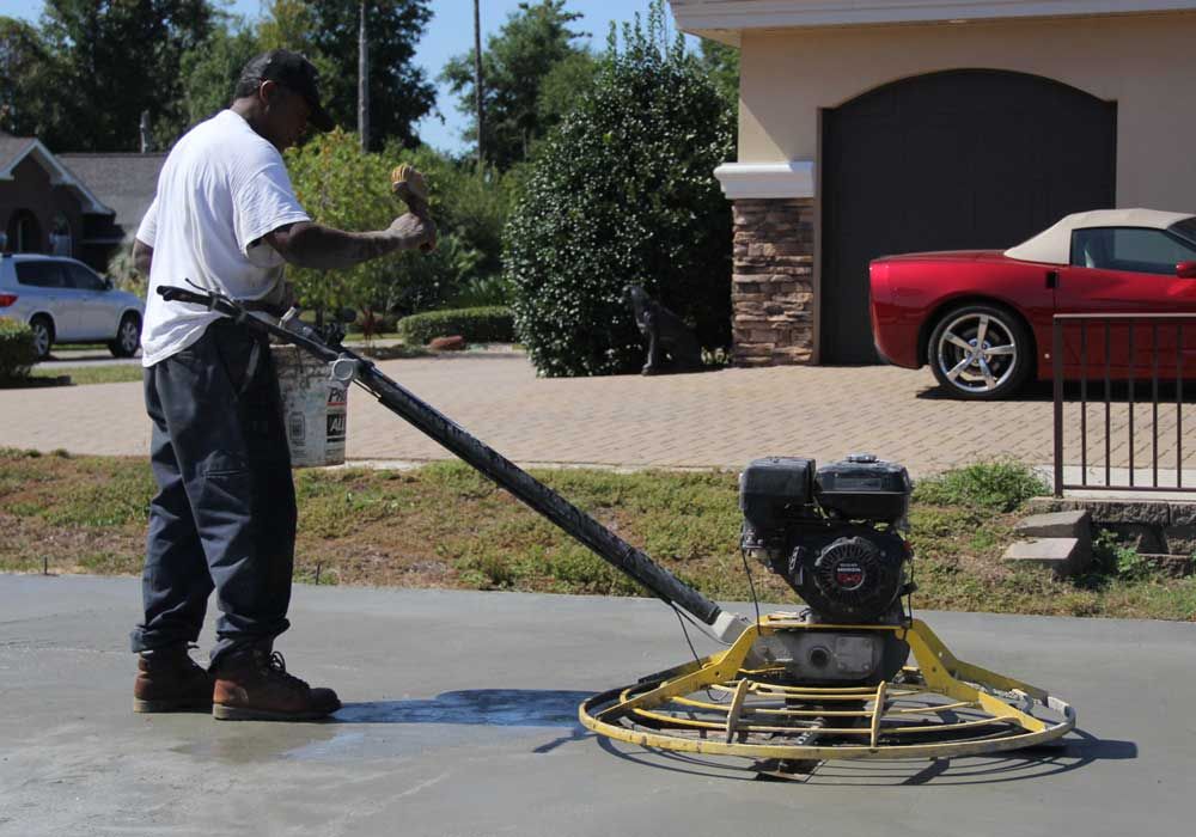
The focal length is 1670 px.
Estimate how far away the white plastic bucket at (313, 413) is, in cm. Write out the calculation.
Opposite edges: (292, 344), (313, 468)
Physical size ≈ 40.4 cm
Size in pixels = √((313 - 292)² + (468 - 344)²) = 126 px
Distance from the camera = focal length · physical size / size in pixels = 1670 · 40.4 / 126 = 535.5 cm
